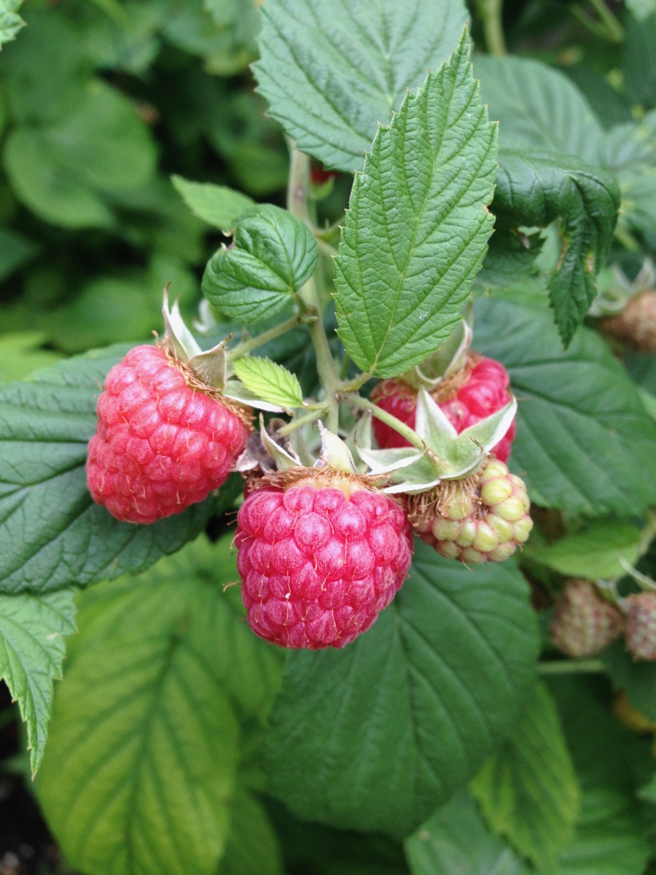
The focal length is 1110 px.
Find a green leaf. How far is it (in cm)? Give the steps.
Position in the image: (416, 224)
Opposite edges: (374, 374), (466, 40)
Size in the image = √((466 - 374)² + (374 - 40)²) = 346 px
Physical size ≈ 3.9 cm
Distance = focal length × physical size / size in the image = 1110 × 3.9 / 346 = 12.5 cm
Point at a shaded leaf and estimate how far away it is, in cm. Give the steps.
Position in the image: (406, 700)
Opposite edges: (293, 810), (524, 582)
Size in the image = √((524 - 293)² + (810 - 582)²) = 325 px
Physical size ≈ 5.0 cm
Distance = focal length × physical size / size in the image = 1110 × 5.0 / 325 = 17.1 cm
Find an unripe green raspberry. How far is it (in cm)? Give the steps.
Position in the image: (481, 519)
Opposite edges: (414, 525), (528, 508)
Size in the image = √((528 - 414)² + (525 - 508)²) = 115 px
Physical size ≈ 1.3 cm
Distance = focal length × physical size / size in the image = 1110 × 1.3 / 115 = 12.5 cm
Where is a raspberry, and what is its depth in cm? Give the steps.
Position in the image: (160, 438)
Opposite edges: (139, 521), (178, 361)
Size in the image = √((178 - 139)² + (521 - 361)²) = 165 px
Physical size ≈ 1.9 cm
Distance = focal length × physical size / size in the image = 1110 × 1.9 / 165 = 12.8 cm
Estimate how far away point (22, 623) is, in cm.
13.9
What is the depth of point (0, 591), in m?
0.139
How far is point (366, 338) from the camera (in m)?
0.130
